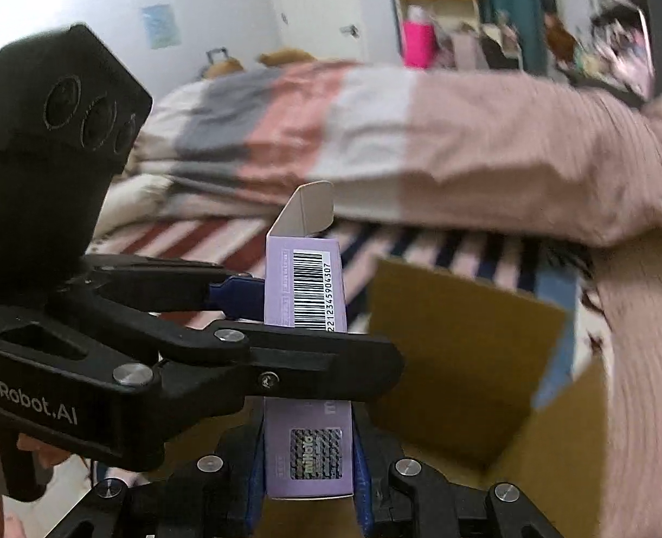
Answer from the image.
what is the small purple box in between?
the black gripper jaws
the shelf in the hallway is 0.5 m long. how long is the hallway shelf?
the hallway shelf is 0.5 m long.
Does the spot at pixel 310,124 appear deeper in the image than the open cardboard box at 461,359? Yes or no?
Yes
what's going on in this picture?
black robotic grippers are holding a small purple box with a barcode, with an open cardboard box and a bed with striped bedding behind it.
Let me know the depth of the spot at pixel 443,219. Answer in a sentence.
The range from the camera to the spot at pixel 443,219 is 481 mm.
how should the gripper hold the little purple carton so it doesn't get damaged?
grip it gently by its sides, since squeezing too hard could crush the thin carton.
